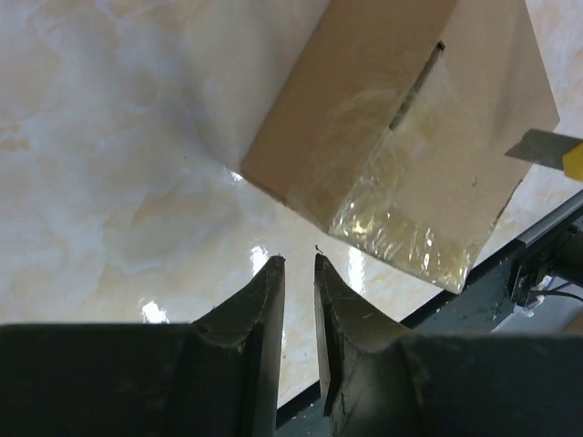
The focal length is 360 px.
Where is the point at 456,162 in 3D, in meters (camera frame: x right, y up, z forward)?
(0.061, 0.022, 0.135)

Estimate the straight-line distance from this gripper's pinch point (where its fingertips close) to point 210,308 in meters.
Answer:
0.06

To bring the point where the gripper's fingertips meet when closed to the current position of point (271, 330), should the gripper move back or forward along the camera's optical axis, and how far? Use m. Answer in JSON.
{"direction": "back", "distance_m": 0.062}

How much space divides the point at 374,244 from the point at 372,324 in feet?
0.16

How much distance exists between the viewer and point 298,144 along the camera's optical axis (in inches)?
5.12

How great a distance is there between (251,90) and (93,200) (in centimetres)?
7.3

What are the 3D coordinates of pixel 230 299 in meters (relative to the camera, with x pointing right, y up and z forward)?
(-0.018, -0.022, 0.098)

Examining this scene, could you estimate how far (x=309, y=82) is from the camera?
0.451ft

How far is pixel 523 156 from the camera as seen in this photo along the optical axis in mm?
134

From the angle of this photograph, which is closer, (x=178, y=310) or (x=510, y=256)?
(x=178, y=310)

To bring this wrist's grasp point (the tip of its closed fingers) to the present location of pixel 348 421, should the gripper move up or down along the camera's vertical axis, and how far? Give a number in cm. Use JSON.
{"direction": "down", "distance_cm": 1.7}

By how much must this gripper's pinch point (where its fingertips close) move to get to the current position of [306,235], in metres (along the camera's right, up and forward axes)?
(0.005, 0.010, 0.045)

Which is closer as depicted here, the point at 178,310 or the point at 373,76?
the point at 373,76

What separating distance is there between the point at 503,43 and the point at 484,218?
3.08 inches

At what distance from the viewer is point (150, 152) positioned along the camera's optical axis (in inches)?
5.13

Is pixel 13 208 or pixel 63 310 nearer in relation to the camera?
pixel 13 208

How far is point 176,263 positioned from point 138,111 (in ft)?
0.21

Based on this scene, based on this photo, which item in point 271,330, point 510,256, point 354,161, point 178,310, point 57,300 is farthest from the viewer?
point 510,256

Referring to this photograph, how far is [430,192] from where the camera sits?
5.20 inches

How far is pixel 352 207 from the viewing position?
0.11m

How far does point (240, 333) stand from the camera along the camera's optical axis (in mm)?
72

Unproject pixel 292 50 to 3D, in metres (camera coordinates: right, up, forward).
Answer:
(-0.001, 0.069, 0.146)

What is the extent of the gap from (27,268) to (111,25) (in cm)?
8.6

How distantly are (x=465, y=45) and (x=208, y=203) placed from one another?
0.11 metres

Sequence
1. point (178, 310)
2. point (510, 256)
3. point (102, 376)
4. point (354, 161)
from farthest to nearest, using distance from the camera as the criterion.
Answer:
point (510, 256)
point (178, 310)
point (354, 161)
point (102, 376)

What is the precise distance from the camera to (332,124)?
120 millimetres

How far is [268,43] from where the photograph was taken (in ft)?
0.45
